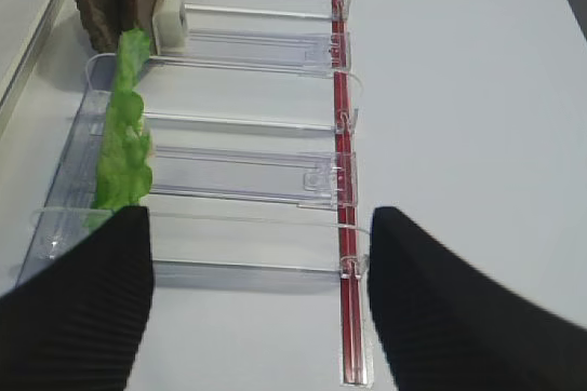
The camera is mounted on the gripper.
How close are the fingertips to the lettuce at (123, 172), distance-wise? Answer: About 156mm.
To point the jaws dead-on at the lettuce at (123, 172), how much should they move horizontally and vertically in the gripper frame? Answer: Left 69mm / down 51mm.
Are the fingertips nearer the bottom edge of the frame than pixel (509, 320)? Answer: No.
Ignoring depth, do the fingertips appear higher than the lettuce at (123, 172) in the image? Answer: No.
